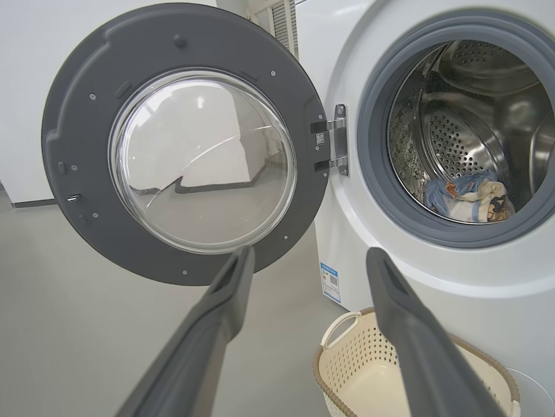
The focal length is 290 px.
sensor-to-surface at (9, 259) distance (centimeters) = 130.8
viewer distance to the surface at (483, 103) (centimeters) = 58.6
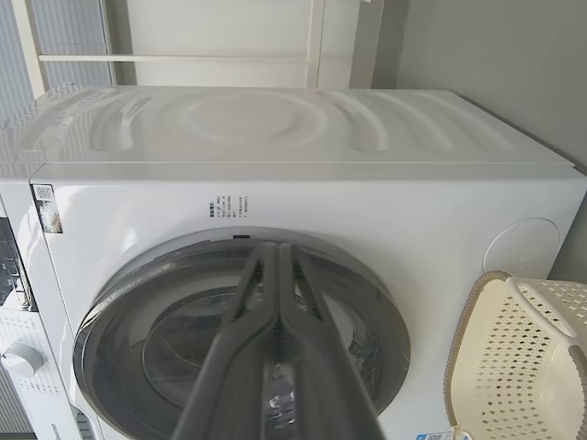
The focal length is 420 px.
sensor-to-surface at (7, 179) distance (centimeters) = 42.9
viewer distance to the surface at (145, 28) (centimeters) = 114.8
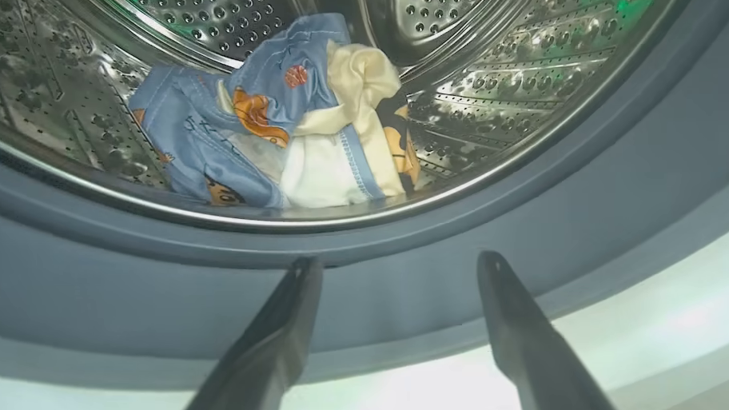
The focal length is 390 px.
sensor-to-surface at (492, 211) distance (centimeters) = 19.4
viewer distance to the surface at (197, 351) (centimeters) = 15.7
